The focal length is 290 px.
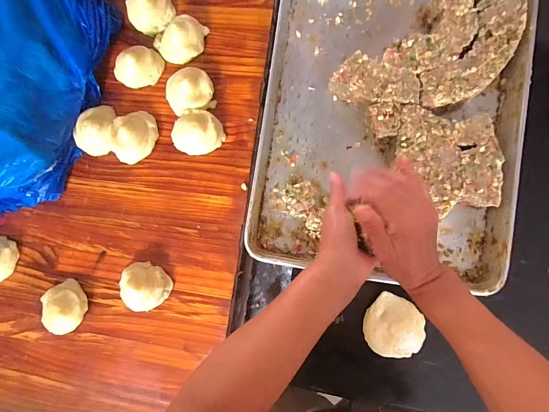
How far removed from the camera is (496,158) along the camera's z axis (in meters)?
0.430

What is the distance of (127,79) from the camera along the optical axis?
516 millimetres

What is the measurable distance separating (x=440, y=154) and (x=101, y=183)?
0.571 m

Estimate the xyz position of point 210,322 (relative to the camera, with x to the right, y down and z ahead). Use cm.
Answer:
(-10.7, 19.3, 48.4)

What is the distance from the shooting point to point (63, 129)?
1.631 feet

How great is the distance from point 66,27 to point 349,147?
1.712 feet

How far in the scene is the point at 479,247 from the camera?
0.473m

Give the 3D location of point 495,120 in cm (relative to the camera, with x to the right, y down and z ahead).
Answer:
(37.3, -14.4, 48.6)

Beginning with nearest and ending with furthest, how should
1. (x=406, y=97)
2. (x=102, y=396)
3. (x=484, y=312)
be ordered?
(x=484, y=312) < (x=406, y=97) < (x=102, y=396)

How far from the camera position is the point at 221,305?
482mm

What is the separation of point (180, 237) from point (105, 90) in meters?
0.307

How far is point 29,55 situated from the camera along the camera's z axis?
478mm

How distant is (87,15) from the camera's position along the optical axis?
49.7 centimetres

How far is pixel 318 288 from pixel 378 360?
11.69 inches

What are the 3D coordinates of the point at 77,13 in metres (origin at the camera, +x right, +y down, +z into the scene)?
(-0.332, -0.326, 0.492)

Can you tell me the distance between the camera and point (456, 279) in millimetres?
319

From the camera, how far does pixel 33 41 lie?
479mm

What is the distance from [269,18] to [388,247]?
44.3cm

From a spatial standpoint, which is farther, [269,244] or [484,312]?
[269,244]

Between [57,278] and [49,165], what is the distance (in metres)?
0.200

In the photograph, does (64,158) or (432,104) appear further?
(64,158)

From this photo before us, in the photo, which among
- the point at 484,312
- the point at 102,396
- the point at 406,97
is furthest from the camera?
the point at 102,396
